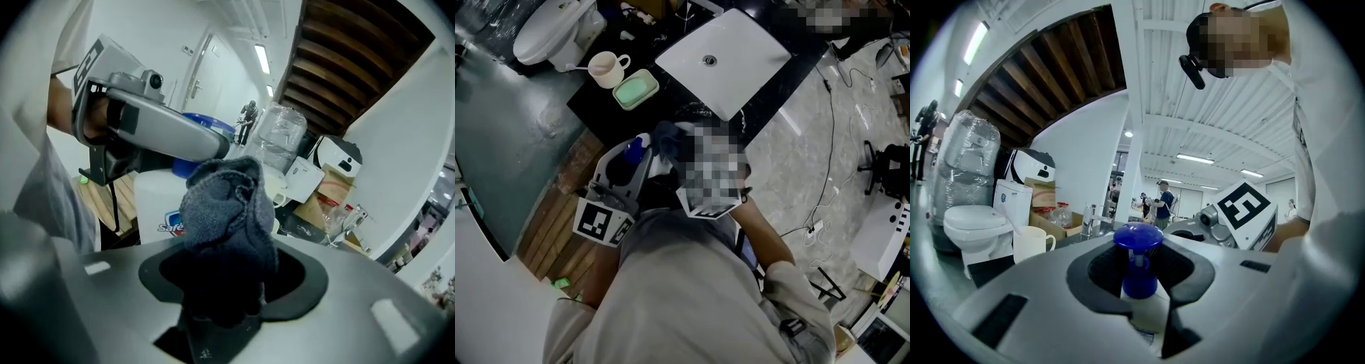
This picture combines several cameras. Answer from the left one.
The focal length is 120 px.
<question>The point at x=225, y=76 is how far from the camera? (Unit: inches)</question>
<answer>It's about 77in away.</answer>
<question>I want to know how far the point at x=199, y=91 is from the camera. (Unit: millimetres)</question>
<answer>1745mm or so.</answer>
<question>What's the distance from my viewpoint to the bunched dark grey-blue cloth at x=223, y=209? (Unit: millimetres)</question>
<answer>Somewhere near 79mm.</answer>
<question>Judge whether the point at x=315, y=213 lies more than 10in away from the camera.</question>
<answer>Yes.</answer>
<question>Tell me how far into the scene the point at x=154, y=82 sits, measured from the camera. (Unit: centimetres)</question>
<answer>I'd estimate 10cm.</answer>
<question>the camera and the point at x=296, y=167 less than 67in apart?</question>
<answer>Yes.</answer>
